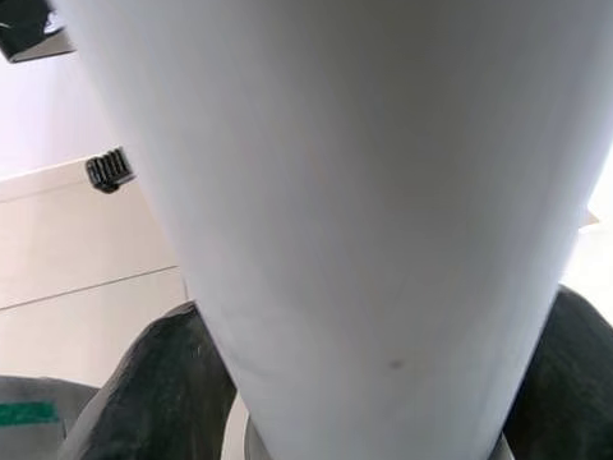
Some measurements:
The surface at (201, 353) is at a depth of 73 mm.
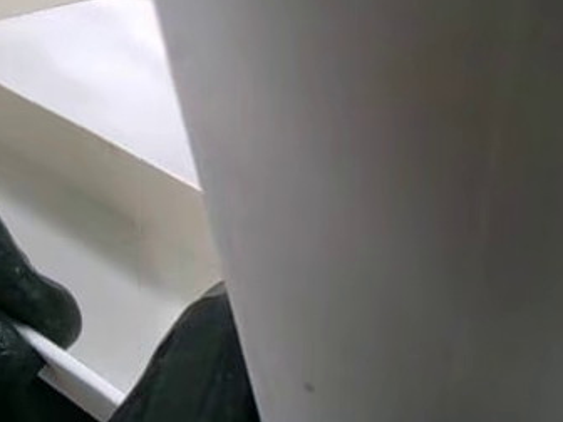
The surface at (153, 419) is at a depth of 63 mm.
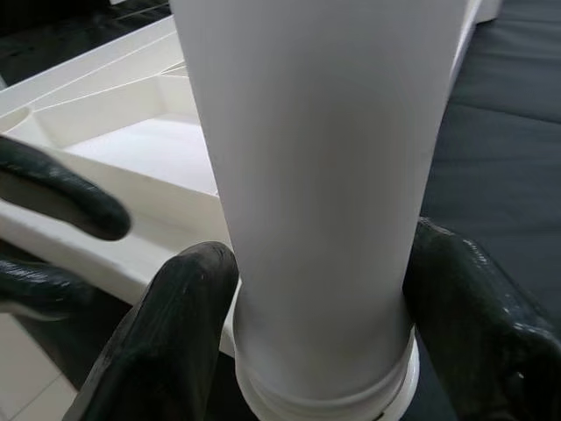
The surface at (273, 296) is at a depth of 74 mm.
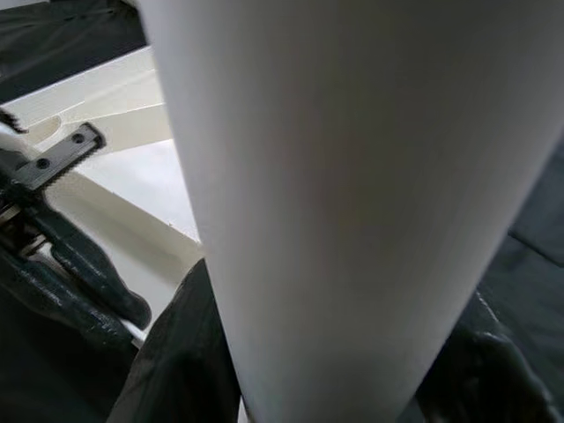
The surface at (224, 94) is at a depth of 43 mm.
